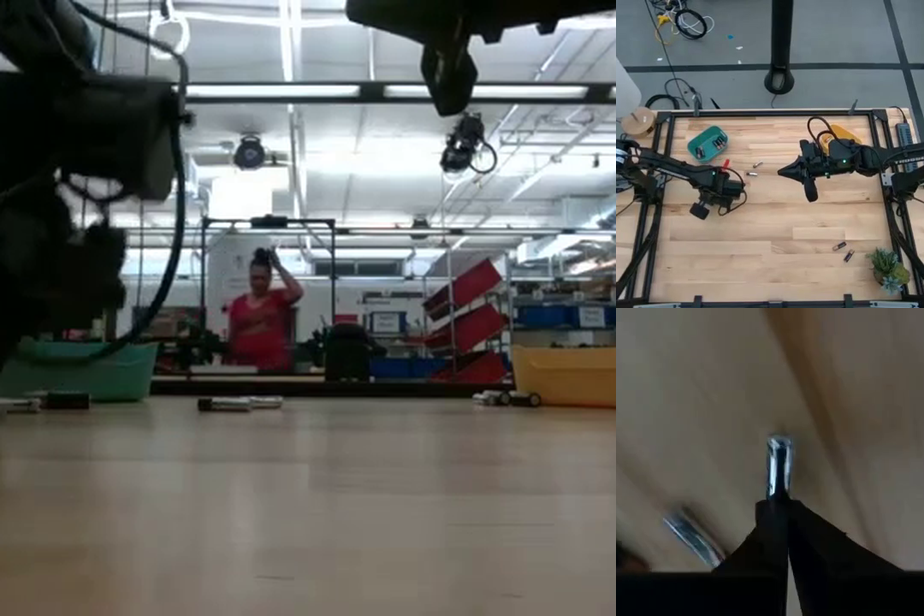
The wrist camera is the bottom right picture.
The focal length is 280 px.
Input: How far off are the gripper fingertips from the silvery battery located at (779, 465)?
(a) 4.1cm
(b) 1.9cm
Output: b
